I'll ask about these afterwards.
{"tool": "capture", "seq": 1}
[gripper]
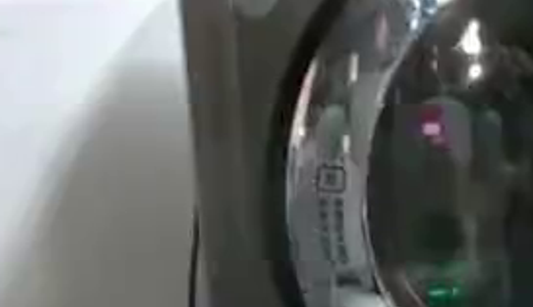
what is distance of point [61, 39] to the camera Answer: Around 122.4cm.
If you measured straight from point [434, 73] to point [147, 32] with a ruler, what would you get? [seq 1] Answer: About 77.0cm.
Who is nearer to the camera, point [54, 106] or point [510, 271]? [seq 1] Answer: Point [510, 271] is nearer.
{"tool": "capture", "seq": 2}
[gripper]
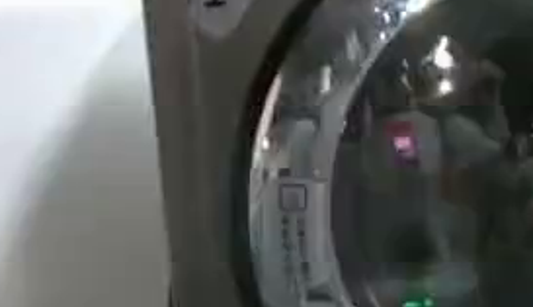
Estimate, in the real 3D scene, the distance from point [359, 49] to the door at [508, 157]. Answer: Approximately 20.3cm.
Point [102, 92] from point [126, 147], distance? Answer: ~11.0cm
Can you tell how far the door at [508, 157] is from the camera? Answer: Roughly 64.8cm.
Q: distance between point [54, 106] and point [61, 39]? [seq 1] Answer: I get 12.2cm.
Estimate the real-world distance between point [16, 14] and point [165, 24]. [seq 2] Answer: They're about 72.0cm apart.
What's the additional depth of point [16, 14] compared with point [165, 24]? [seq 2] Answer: Just about 61.1cm.
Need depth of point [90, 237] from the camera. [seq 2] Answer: The camera is 123.3cm from point [90, 237].
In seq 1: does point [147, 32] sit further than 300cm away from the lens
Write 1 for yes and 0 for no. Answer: 0
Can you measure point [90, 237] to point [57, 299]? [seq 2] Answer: ~13.0cm
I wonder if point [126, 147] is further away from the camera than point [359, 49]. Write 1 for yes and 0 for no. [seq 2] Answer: 1
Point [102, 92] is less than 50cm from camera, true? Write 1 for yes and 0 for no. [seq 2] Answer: 0
